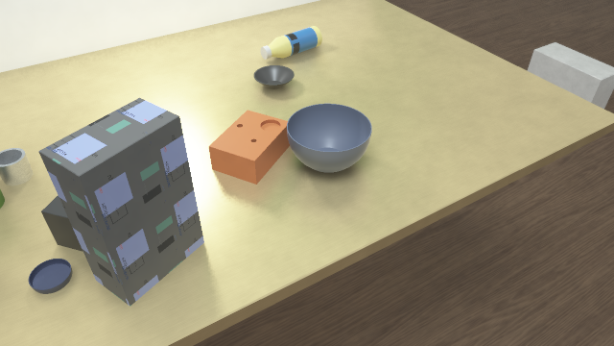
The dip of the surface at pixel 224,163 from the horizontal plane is 90 degrees.
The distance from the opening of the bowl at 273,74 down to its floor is 24 mm.
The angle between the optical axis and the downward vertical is 50 degrees.
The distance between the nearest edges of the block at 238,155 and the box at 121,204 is 138 mm.
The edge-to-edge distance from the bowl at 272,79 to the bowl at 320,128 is 183 mm.
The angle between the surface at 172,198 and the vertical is 0 degrees.
